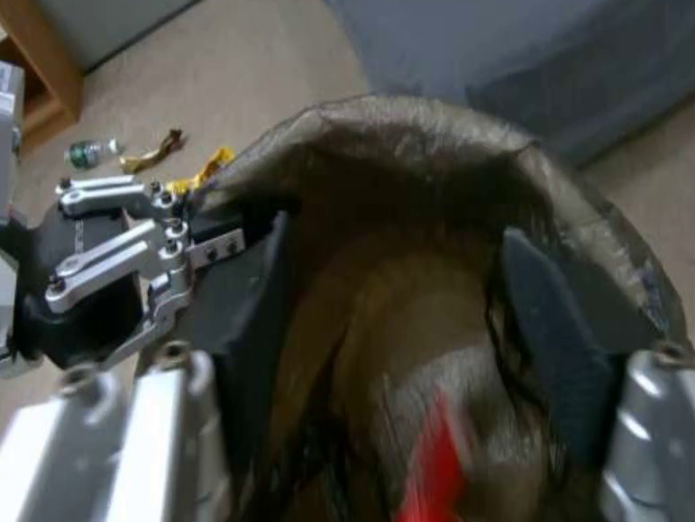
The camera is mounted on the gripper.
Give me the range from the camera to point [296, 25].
1.44 m
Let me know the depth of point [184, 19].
1.83 m
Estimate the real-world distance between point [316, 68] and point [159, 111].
0.58 m
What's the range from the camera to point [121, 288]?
0.24 m
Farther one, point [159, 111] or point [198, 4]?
Point [198, 4]
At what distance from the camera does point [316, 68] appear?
1.26 m
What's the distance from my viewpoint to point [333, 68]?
1.23 m
